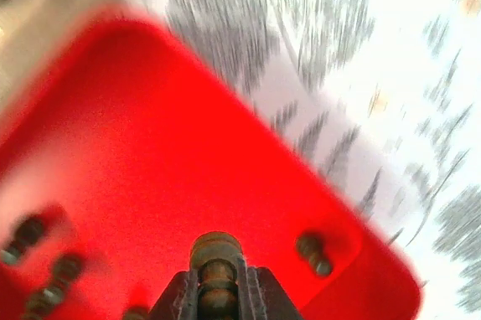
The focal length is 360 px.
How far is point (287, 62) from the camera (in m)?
0.180
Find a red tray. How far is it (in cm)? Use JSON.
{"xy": [130, 152], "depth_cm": 18.1}
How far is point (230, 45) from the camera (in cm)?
17.5
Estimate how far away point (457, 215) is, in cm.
21.6
